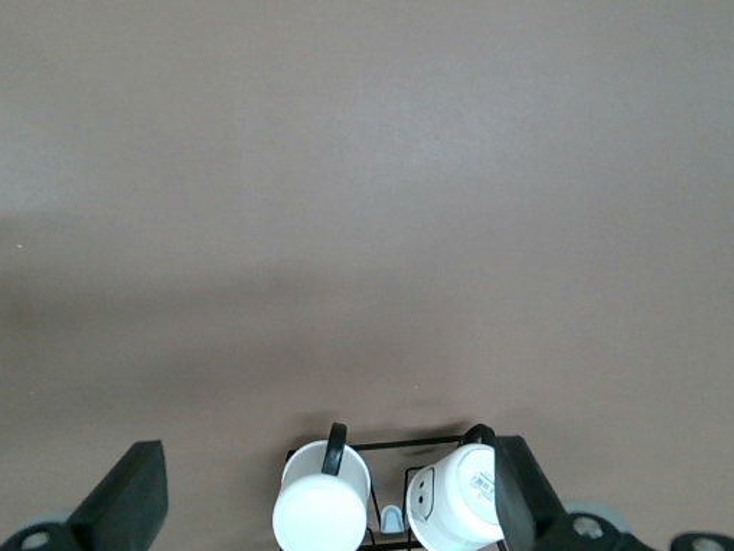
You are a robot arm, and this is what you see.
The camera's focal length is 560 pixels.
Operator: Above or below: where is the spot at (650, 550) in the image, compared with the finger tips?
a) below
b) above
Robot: a) below
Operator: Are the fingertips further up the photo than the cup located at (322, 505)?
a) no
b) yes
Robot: b) yes
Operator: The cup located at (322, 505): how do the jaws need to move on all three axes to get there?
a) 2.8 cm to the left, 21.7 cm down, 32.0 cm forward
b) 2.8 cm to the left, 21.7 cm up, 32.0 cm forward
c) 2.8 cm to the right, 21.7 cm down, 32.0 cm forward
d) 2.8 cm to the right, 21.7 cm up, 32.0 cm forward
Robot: a) 2.8 cm to the left, 21.7 cm down, 32.0 cm forward
